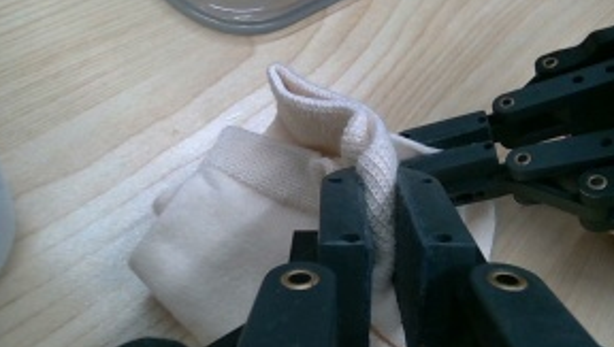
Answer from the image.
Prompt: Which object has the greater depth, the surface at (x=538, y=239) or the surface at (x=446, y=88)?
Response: surface at (x=446, y=88)

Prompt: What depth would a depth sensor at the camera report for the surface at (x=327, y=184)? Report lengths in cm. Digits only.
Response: 9.9

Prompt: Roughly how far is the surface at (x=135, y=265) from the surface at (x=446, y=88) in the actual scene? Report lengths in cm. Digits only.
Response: 16.3

